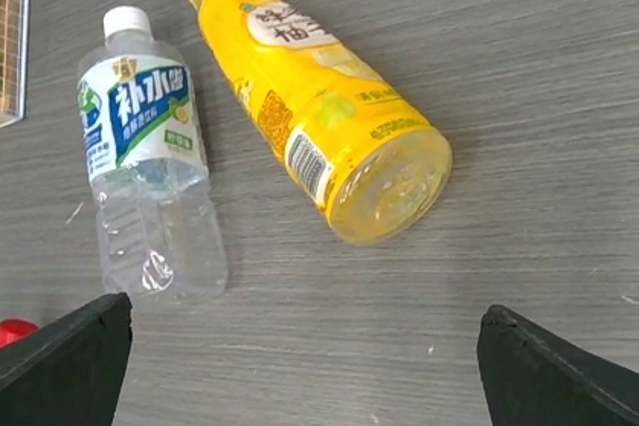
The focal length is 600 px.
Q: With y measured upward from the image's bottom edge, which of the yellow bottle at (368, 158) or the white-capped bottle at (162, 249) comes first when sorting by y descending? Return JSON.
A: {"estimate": "the yellow bottle"}
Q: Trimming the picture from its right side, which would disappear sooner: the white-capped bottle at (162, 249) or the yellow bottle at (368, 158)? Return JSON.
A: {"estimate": "the yellow bottle"}
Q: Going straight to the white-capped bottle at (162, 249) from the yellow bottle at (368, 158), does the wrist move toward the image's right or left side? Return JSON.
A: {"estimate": "left"}
